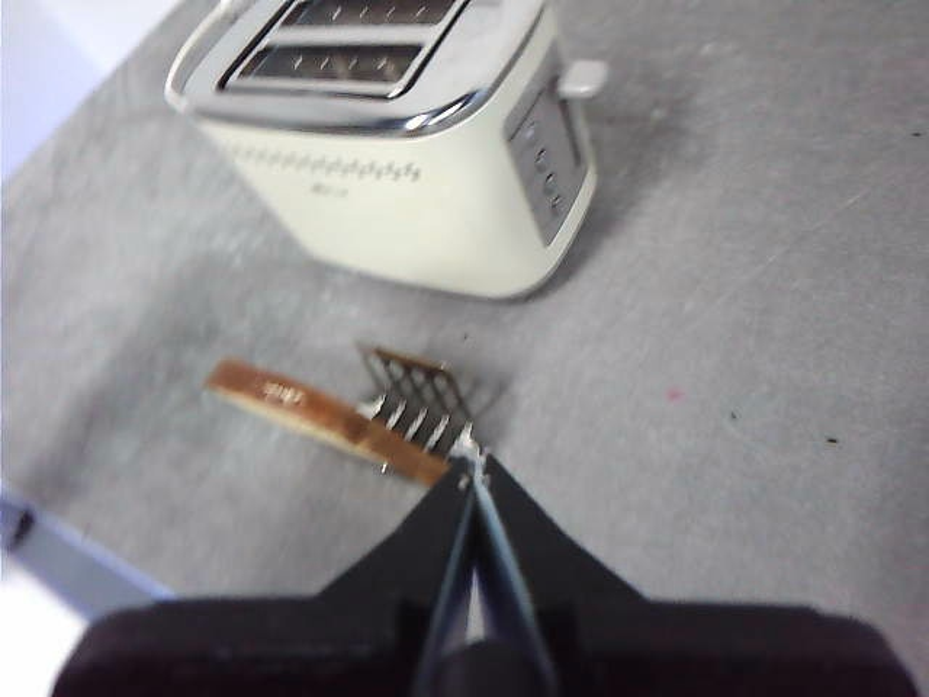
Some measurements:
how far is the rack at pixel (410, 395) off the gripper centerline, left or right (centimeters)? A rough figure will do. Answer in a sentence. Taken left-right from the claw, the rack at pixel (410, 395) is located 5 centimeters left.
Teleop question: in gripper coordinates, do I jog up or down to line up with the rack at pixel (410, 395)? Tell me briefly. You'd move down.
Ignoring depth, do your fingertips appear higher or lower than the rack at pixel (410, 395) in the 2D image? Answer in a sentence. The fingertips are lower in the 2D image.
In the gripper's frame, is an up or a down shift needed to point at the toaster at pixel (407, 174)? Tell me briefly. You'd move up.
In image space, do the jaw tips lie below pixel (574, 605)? No.
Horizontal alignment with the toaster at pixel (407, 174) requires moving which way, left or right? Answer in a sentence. Measured against the claw, the toaster at pixel (407, 174) lies left.
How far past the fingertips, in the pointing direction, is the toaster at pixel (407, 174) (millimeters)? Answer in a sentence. The fingertips would come level with the toaster at pixel (407, 174) after a forward move of 287 millimeters.
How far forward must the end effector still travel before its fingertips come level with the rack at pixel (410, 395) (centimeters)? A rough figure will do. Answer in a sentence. Along the gripper's pointing direction, the rack at pixel (410, 395) lies ahead of the fingertips by 32 centimeters.
